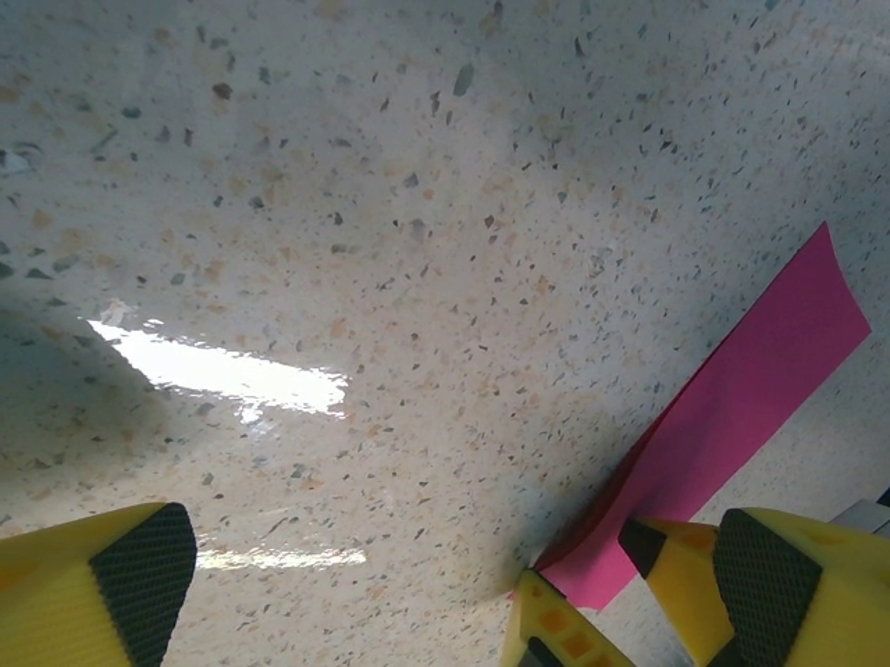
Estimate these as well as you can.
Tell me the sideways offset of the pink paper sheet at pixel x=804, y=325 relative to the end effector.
Around 15.3 centimeters to the right.
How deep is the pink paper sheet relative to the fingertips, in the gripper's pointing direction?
Around 14.5 centimeters to go.
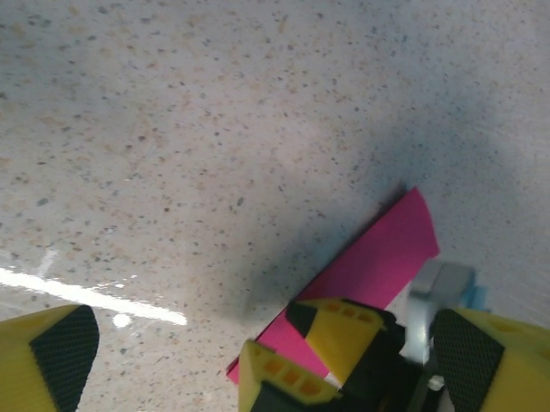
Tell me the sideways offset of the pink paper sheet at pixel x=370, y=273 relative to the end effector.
Around 8.4 centimeters to the right.
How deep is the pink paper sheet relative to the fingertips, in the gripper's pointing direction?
Around 15.6 centimeters to go.
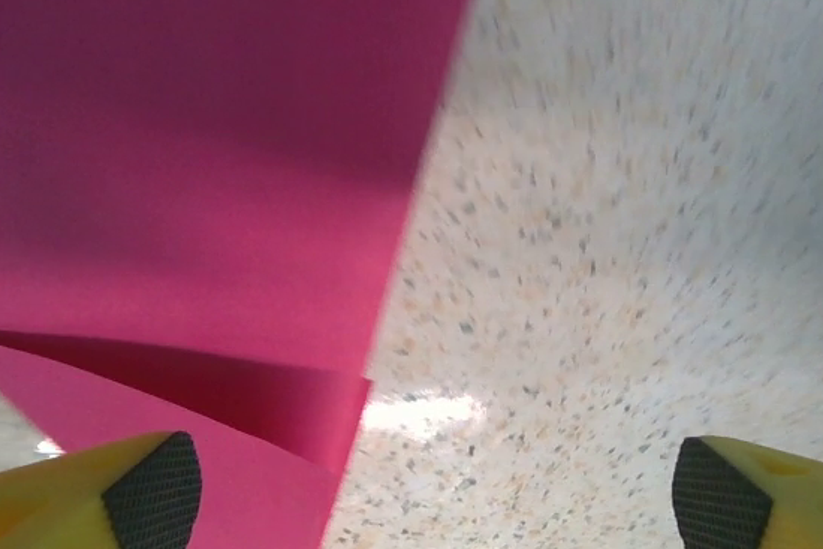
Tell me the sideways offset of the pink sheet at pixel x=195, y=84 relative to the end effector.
Around 5.2 centimeters to the left.
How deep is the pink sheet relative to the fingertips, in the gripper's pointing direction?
Around 5.9 centimeters to go.
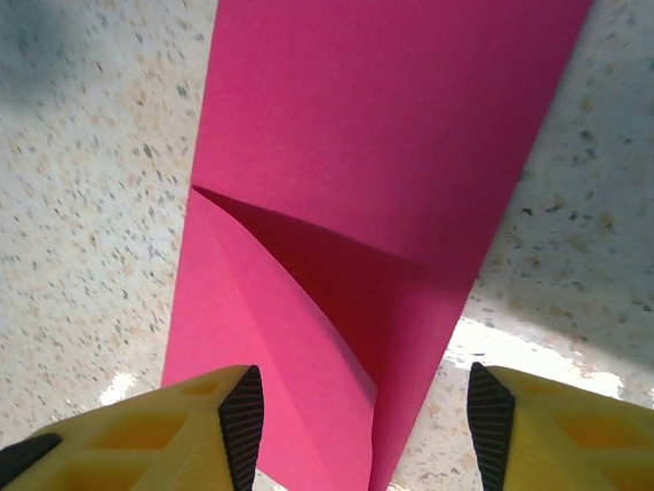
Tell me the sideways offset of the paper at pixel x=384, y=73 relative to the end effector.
Around 0.5 centimeters to the right.
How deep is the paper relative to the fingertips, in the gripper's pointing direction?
Around 4.8 centimeters to go.
